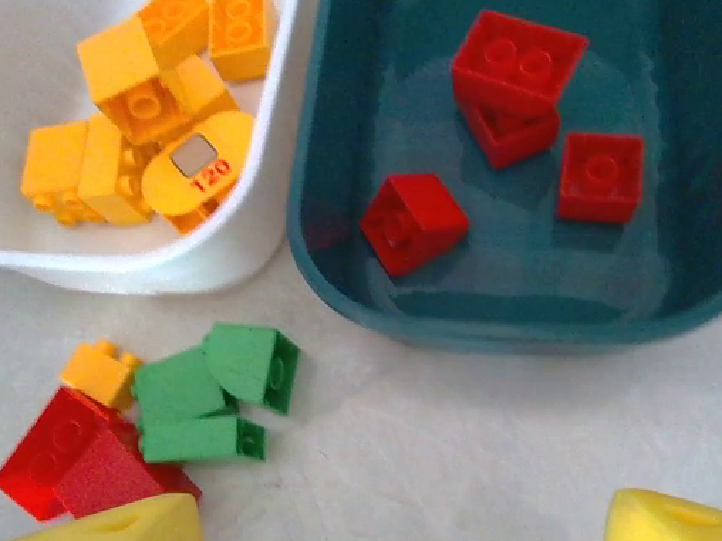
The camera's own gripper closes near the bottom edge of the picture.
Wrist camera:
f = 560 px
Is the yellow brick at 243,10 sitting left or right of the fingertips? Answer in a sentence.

Compared with the jaws, the yellow brick at 243,10 is off to the left.

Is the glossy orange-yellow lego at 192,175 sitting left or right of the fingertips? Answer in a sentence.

Compared with the jaws, the glossy orange-yellow lego at 192,175 is off to the left.

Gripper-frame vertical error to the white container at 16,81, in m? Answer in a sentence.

The up/down offset of the white container at 16,81 from the tool axis, in gripper coordinates, is 0.053 meters up.

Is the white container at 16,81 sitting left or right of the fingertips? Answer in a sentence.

Compared with the jaws, the white container at 16,81 is off to the left.

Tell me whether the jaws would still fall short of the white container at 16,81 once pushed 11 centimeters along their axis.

Yep.

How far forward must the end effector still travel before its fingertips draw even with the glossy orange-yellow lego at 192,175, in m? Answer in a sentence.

Looking down the gripper's axis, the fingertips are behind the glossy orange-yellow lego at 192,175 by 0.188 meters.

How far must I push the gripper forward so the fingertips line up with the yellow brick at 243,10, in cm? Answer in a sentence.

The approach depth from the fingertips to the yellow brick at 243,10 is about 27.7 centimeters.

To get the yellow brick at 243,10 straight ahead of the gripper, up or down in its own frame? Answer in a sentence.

In gripper coordinates, pointing straight at the yellow brick at 243,10 requires the gripper to move up.

